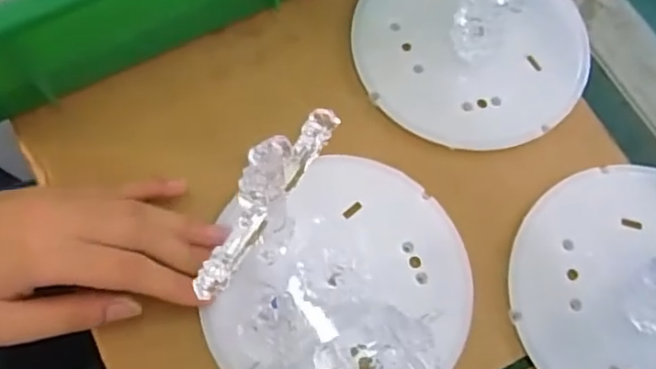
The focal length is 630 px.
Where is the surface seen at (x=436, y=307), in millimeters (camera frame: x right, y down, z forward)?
(52, 59, 308)

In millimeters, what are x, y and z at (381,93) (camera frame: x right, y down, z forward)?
(30, -51, 350)

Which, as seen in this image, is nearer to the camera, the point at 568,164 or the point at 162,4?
the point at 162,4

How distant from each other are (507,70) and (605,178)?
0.252 feet

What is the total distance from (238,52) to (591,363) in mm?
246

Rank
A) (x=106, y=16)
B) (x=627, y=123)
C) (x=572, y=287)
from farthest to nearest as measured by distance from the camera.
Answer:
(x=627, y=123)
(x=572, y=287)
(x=106, y=16)

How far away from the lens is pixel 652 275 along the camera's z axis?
0.304 meters

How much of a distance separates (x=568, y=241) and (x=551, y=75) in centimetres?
9.4

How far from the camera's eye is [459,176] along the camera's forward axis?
0.338 m

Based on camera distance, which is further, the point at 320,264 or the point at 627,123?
the point at 627,123

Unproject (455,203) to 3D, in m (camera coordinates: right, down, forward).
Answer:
(0.066, 0.010, 0.333)

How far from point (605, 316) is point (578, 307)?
0.043 ft

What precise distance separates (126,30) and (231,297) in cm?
14.3

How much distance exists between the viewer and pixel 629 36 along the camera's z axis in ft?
1.250

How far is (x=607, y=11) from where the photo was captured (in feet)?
1.262

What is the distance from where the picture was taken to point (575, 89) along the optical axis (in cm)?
35.1

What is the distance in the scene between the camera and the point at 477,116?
0.346m

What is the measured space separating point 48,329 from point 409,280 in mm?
169

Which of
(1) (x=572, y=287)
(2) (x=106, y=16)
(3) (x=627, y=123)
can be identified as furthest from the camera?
(3) (x=627, y=123)

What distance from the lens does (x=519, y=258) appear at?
1.056ft

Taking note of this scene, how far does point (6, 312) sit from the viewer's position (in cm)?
27.3

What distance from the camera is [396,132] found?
34.6 centimetres
